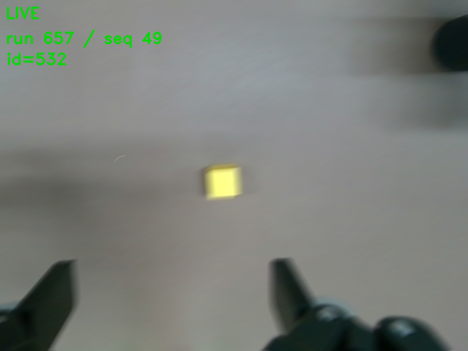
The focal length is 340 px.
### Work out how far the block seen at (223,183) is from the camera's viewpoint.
~584 mm

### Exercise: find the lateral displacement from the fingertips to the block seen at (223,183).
right: 63 mm

